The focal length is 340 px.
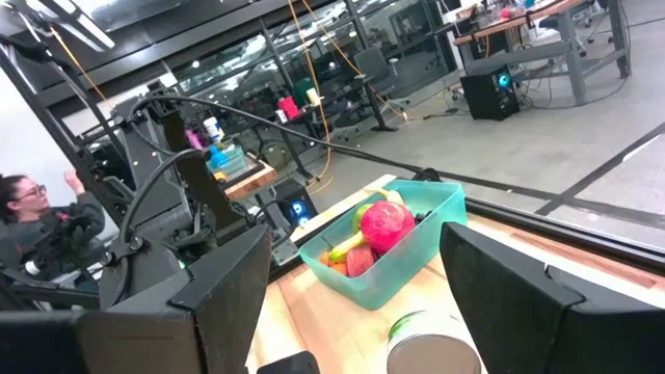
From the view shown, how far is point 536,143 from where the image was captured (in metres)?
2.561

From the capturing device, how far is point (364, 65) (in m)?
4.636

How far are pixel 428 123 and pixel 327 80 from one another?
1539 millimetres

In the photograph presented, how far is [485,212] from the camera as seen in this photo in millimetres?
550

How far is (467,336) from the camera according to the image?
30.4cm

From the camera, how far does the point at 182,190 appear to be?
365 mm

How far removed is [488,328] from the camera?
81mm

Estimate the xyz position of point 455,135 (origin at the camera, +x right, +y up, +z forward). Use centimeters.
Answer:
(128.6, 50.4, 348.2)

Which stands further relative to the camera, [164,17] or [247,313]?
[164,17]

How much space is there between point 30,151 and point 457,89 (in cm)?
447.0

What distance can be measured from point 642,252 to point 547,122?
295.6 cm

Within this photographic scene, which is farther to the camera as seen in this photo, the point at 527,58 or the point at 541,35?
the point at 541,35

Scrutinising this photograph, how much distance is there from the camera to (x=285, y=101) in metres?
4.221

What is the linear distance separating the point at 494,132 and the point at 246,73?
326.8 centimetres

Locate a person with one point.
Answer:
(37, 229)

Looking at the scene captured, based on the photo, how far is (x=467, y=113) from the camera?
12.907ft

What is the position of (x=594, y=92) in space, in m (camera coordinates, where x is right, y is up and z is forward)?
(2.290, 0.792, 2.899)

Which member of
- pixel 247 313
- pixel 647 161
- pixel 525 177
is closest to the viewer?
pixel 247 313
